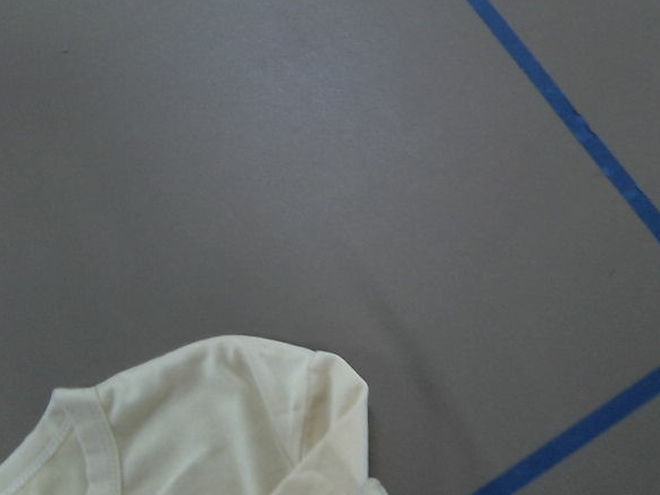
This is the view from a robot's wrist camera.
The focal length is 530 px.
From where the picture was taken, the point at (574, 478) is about 244 mm away.
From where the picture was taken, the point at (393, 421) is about 255 mm away.
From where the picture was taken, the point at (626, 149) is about 274 mm away.
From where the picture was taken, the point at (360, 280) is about 269 mm away.
